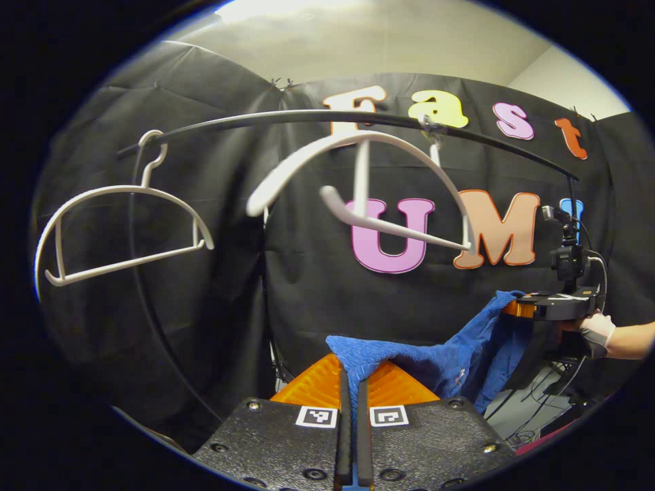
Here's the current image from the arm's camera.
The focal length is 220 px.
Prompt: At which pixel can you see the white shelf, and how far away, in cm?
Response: Not in frame.

Prompt: Give me the direct distance from the surface at (237, 371) to the surface at (344, 360). Give it in cm. Roughly is fine.
Response: 84 centimeters.

Prompt: Point to the black rail, then give the depth in cm.
Response: (299, 117), 20 centimeters

